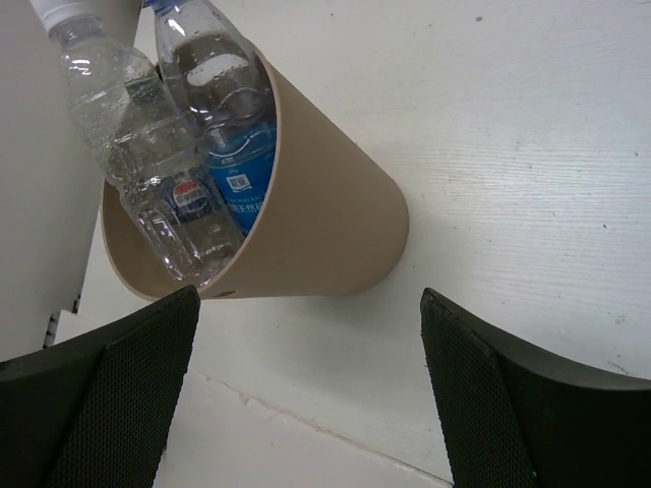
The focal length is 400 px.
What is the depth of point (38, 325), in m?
0.82
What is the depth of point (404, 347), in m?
0.43
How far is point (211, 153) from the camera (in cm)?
26.2
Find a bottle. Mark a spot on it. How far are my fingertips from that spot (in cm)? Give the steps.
Where the fingertips would meet: pixel (308, 294), depth: about 14.9 cm
Bottle: pixel (123, 112), depth: about 24.0 cm
Forward = object depth - fingertip depth = 24.0 - 14.9 = 9.1 cm
Right of the fingertips: about -11.7 cm
Down from the fingertips: about -10.0 cm
Total distance = sqrt(forward^2 + right^2 + down^2) = sqrt(9.1^2 + (-11.7)^2 + (-10.0)^2) = 17.9 cm
